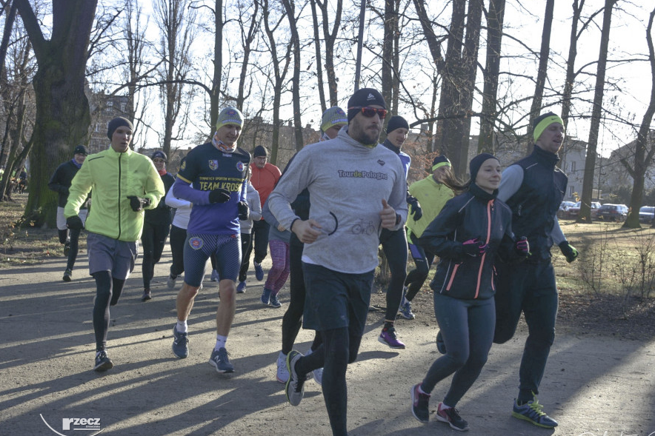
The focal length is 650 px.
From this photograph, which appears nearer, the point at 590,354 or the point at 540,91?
the point at 590,354

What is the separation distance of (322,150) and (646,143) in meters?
9.62

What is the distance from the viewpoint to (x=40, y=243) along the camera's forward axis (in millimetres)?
14313

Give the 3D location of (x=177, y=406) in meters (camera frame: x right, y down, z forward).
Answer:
(-1.09, 1.36, 4.73)

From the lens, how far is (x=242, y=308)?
862 centimetres

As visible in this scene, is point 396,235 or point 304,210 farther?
point 396,235

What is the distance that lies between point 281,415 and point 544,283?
2096mm

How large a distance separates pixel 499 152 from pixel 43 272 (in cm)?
874

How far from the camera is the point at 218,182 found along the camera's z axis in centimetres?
578

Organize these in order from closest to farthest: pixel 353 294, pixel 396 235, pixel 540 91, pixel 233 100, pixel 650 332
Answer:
pixel 353 294
pixel 396 235
pixel 650 332
pixel 540 91
pixel 233 100

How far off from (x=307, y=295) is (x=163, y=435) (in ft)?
4.26

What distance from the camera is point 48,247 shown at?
45.5 ft

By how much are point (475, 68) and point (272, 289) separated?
7.69 metres

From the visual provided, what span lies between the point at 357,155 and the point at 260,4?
68.4ft

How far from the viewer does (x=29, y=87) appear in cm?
2877

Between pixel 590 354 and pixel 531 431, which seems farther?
pixel 590 354

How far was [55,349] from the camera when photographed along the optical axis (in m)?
6.12

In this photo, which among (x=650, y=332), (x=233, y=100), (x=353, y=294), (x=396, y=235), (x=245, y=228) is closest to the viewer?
(x=353, y=294)

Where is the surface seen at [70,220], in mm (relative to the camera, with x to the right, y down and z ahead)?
(-2177, 25, 5502)

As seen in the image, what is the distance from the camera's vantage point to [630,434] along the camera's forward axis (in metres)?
4.56

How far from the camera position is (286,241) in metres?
8.31

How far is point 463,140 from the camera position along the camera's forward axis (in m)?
14.7

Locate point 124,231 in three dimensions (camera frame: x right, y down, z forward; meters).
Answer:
(-1.77, 0.12, 5.68)
